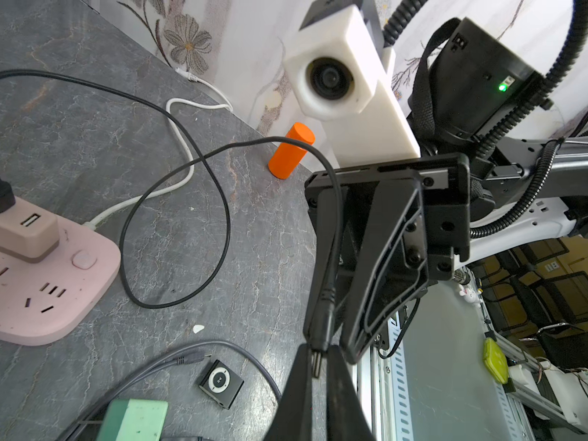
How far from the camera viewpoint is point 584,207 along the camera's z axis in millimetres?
280

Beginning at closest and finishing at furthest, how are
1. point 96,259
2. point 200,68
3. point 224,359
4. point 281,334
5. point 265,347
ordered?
point 96,259 → point 224,359 → point 265,347 → point 281,334 → point 200,68

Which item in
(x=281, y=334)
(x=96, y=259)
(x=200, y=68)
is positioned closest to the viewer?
(x=96, y=259)

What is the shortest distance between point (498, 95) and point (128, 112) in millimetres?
499

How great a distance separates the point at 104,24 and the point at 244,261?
524mm

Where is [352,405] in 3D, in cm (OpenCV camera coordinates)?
(1.6, 4.5, 6.4)

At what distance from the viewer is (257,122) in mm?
682

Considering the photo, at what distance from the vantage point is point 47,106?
14.23 inches

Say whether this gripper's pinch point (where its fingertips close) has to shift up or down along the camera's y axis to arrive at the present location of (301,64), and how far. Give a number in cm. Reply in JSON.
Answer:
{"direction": "up", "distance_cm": 10.7}

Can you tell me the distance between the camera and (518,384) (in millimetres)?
605

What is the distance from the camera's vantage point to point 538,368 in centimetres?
72.4

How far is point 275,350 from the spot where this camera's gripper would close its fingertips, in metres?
0.28

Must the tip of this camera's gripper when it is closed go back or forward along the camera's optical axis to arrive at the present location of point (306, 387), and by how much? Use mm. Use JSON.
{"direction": "back", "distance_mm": 23}

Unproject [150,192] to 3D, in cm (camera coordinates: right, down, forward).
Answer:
(-20.1, -3.8, 37.1)

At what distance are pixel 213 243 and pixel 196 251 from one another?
2.9 cm

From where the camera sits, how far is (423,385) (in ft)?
1.49

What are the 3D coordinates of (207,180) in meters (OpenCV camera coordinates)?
(-0.146, -0.066, 0.444)

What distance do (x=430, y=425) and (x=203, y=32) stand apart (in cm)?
86.9

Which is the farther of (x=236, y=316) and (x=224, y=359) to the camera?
(x=236, y=316)

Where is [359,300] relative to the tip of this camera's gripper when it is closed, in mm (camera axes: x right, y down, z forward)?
(20, -16, 14)

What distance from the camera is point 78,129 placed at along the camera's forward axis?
1.202 feet

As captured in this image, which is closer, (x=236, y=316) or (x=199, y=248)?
(x=236, y=316)

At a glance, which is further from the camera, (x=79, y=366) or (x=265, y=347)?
(x=265, y=347)

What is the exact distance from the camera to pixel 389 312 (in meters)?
0.13

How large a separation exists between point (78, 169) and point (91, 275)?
15.4 cm

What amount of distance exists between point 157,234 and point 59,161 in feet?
0.45

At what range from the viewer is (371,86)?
0.10 meters
